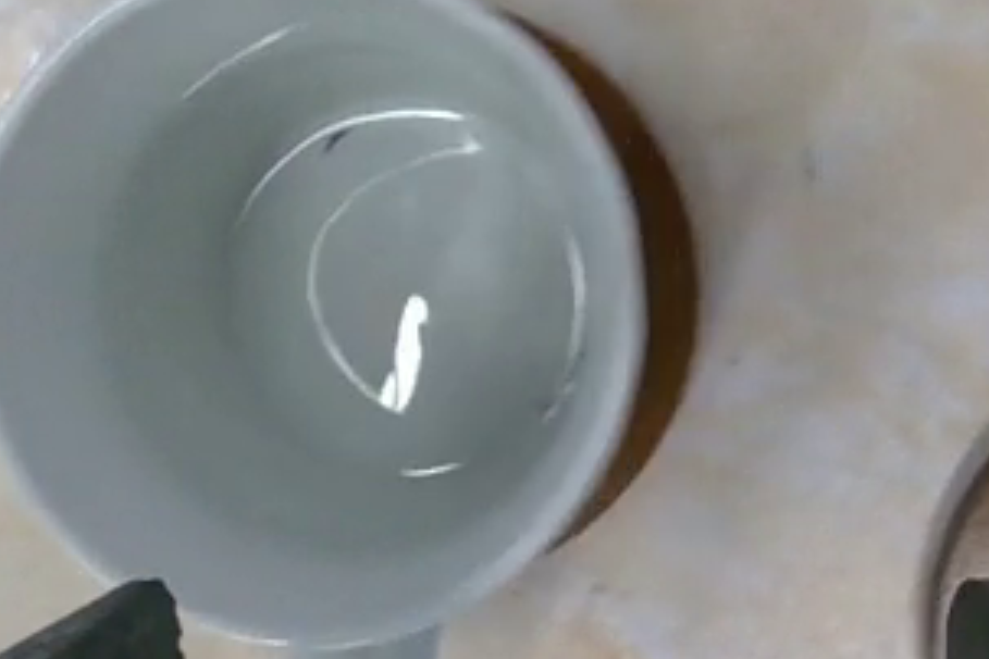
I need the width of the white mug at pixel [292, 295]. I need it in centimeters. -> 8
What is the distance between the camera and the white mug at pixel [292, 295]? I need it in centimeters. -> 27
